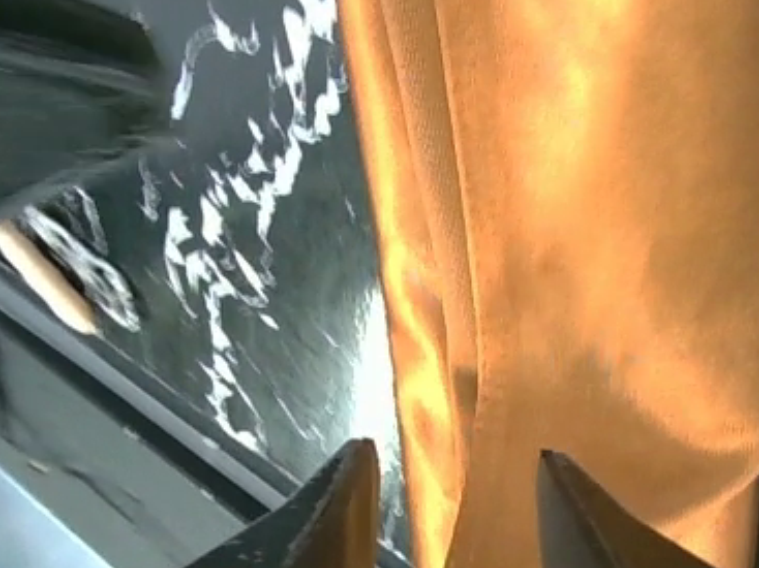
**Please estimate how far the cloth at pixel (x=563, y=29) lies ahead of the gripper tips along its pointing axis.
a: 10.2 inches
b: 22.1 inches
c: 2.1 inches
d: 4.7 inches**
c: 2.1 inches

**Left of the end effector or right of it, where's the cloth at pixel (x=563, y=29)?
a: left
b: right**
b: right

